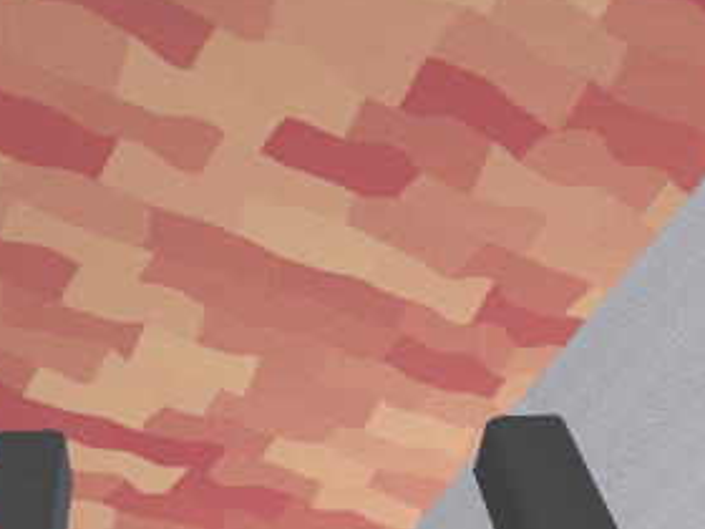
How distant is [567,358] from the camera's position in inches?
33.02

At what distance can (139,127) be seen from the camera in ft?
1.23

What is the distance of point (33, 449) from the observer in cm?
10.4

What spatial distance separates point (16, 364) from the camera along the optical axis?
41.9 centimetres

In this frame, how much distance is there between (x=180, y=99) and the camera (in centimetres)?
37.3
